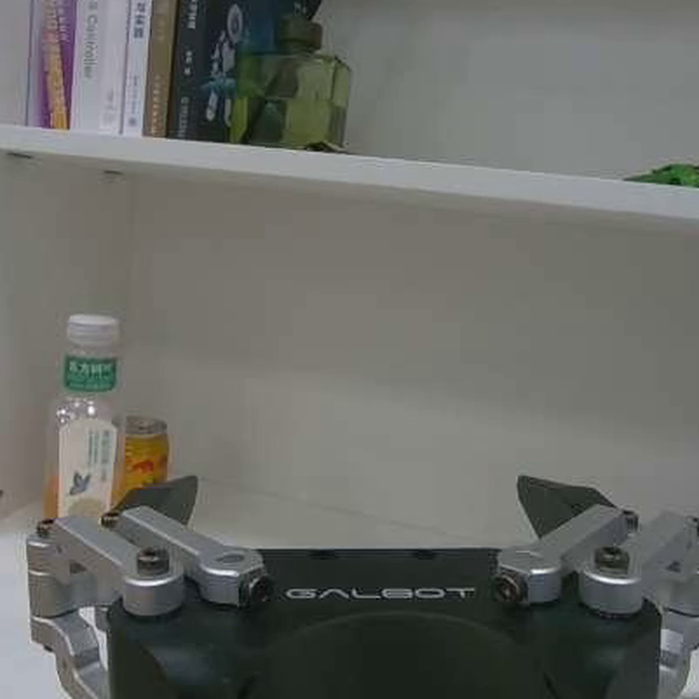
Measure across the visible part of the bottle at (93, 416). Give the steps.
Physical size ≈ 5.2 cm
Opposite edges: (50, 414), (118, 418)
Size in pixels = √((118 - 50)² + (418 - 414)²) = 68 px
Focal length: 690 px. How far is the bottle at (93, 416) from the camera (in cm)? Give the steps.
Distance = focal length · physical size / size in pixels = 690 · 5.2 / 68 = 52.8 cm
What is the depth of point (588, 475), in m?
0.658
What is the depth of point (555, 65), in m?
0.625
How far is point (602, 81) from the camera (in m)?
0.617
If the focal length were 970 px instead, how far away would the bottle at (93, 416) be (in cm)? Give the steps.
Distance = focal length · physical size / size in pixels = 970 · 5.2 / 68 = 74.2 cm
